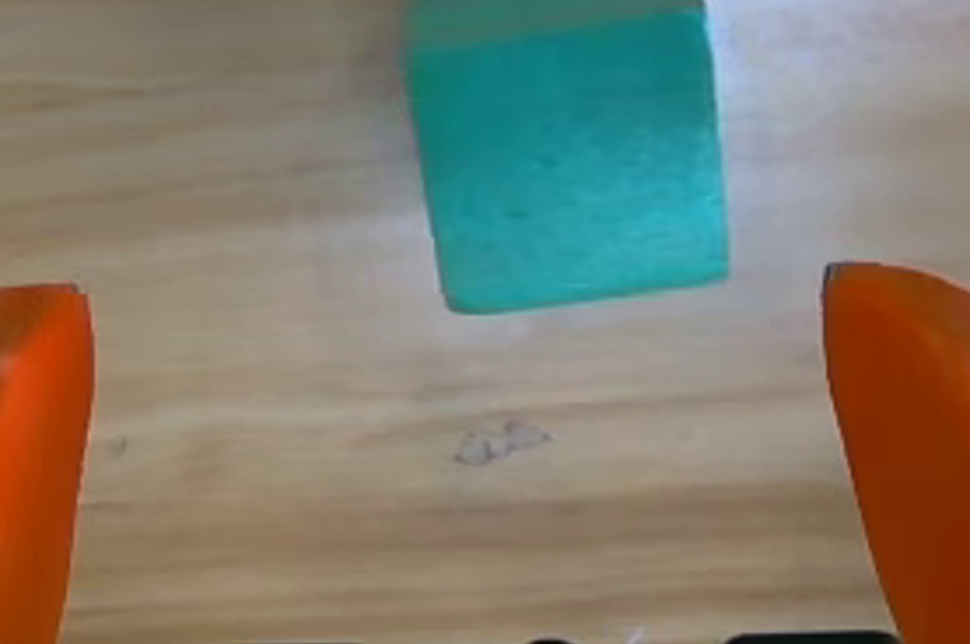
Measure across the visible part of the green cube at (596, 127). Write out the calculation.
Physical span ≈ 3.9 cm
Edges: (421, 153), (715, 111)
Span in the image = √((715 − 421)² + (153 − 111)²) = 297 px
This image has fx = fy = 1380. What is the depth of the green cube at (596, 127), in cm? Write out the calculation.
Distance from the camera = focal length × physical span ÷ span in the image = 1380 × 3.9 ÷ 297 = 18.1 cm
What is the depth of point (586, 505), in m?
0.256
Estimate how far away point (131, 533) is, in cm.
26.5
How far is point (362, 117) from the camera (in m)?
0.228
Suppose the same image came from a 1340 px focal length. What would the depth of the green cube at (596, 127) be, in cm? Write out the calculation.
Distance from the camera = focal length × physical span ÷ span in the image = 1340 × 3.9 ÷ 297 = 17.6 cm
